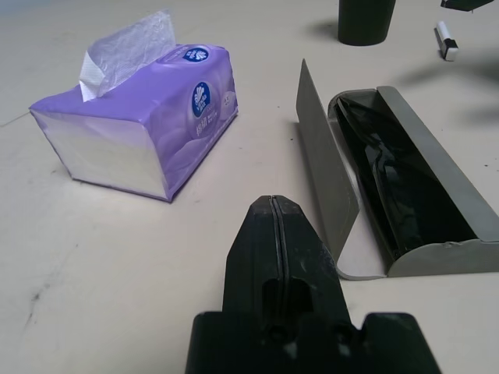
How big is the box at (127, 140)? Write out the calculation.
Real size ~ 14.4 cm
Edge pixels: (65, 166), (235, 98)
Apparent size = sqrt((235 - 65)**2 + (166 - 98)**2) = 183 px
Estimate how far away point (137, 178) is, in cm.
20.3
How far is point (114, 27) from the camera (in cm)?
57.4
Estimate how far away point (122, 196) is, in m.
0.22
